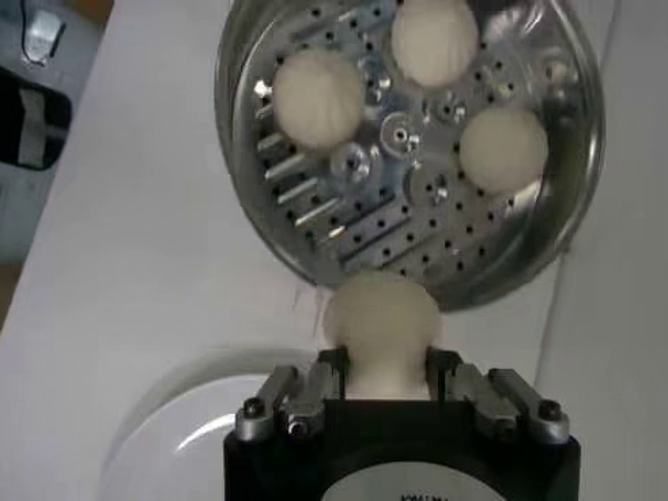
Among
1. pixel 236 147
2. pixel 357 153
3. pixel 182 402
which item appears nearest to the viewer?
pixel 236 147

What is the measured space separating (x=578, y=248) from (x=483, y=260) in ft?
0.80

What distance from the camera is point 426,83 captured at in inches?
15.02

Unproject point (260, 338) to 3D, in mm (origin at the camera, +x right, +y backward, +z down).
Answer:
(-82, -508, 99)

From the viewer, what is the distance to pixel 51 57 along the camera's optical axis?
99.2cm

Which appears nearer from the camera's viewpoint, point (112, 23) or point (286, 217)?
point (286, 217)

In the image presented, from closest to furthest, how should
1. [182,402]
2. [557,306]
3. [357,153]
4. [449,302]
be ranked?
[449,302]
[357,153]
[182,402]
[557,306]

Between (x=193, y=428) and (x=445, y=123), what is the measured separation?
0.40 m

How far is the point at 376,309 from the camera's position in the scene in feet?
0.76

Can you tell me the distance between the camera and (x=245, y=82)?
36.4 centimetres

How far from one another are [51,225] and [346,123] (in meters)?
0.34

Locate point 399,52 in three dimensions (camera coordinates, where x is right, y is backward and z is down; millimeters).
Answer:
(55, -371, -166)

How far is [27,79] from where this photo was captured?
96.3cm

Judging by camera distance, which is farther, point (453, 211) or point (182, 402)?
point (182, 402)

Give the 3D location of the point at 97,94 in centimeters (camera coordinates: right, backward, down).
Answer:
(-25.6, -50.1, -16.9)

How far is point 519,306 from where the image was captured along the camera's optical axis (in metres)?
0.55

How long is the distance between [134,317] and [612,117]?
2.124 ft

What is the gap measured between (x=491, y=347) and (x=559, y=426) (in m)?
0.43

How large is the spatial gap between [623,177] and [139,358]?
60.1 cm

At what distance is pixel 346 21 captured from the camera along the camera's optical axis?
0.38 m

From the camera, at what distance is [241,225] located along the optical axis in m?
0.51

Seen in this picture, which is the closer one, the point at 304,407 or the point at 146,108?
the point at 304,407

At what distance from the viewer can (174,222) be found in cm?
50.3
